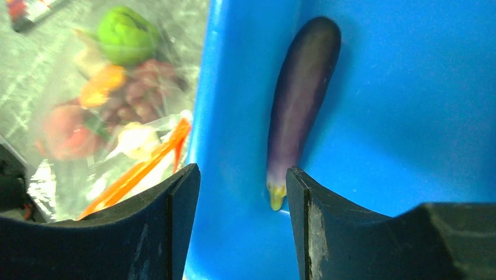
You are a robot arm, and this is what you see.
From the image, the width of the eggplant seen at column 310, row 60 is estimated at 4.5 centimeters.
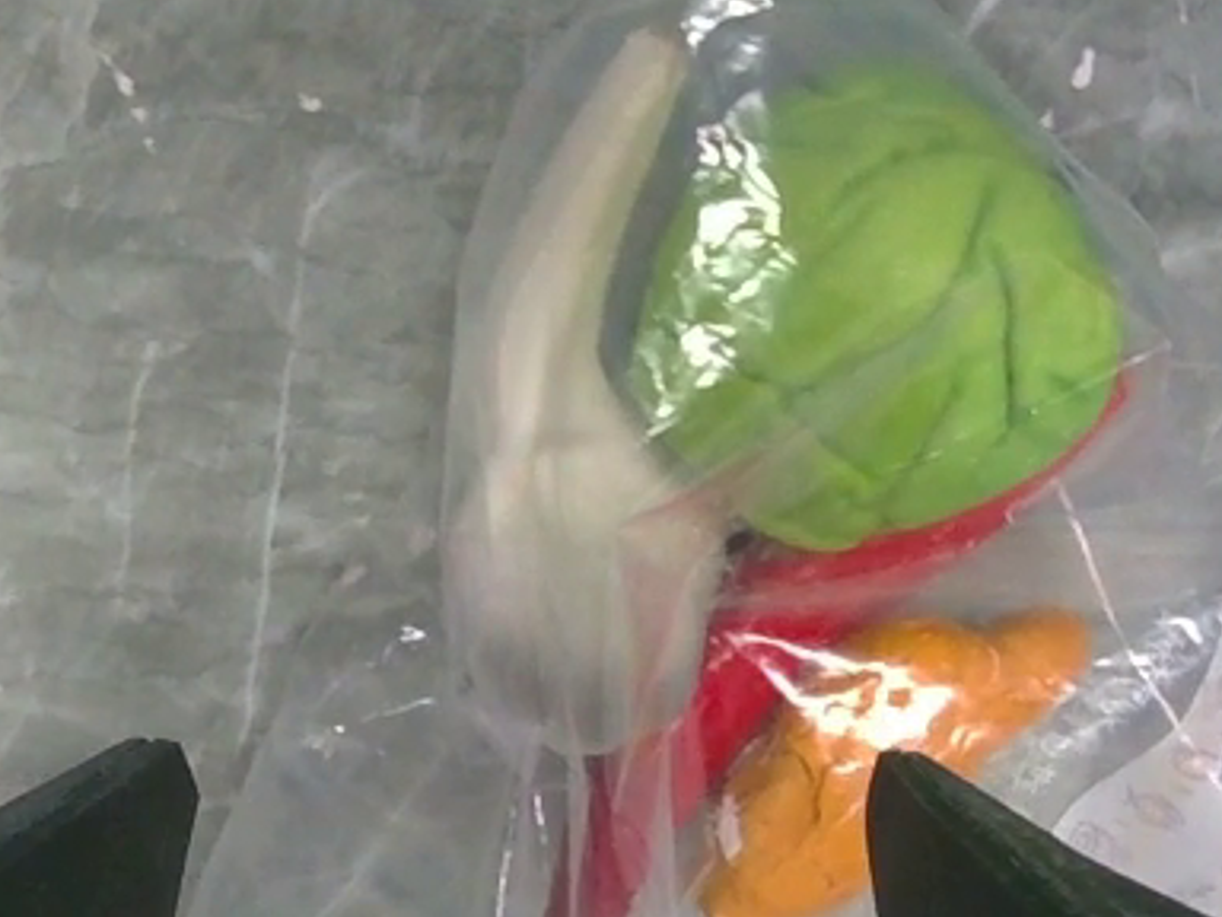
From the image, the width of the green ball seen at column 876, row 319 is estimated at 6.3 centimeters.
